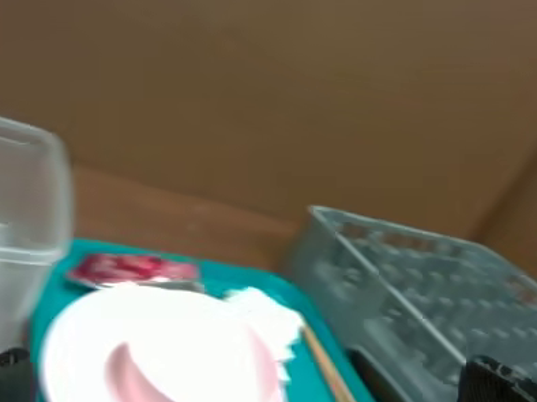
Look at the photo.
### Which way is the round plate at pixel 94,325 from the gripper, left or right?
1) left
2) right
1

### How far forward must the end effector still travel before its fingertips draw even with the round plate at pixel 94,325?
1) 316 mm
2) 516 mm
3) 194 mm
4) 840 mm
3

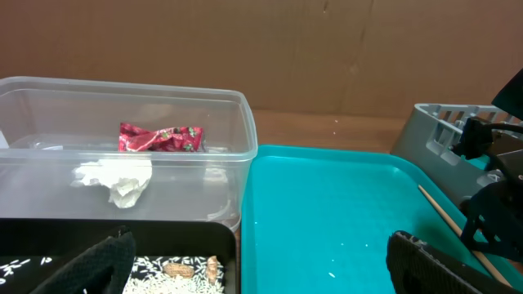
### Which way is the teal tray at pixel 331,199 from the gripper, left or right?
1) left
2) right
2

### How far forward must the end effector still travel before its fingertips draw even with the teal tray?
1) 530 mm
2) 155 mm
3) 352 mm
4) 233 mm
4

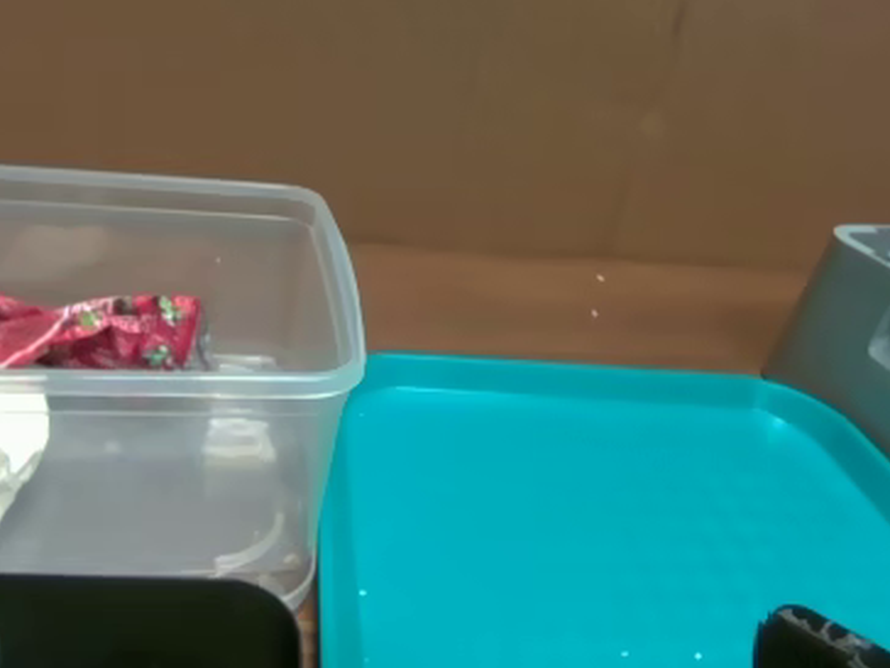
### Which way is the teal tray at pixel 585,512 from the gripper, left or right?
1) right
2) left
1

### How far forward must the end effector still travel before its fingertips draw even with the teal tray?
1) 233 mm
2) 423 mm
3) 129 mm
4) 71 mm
1

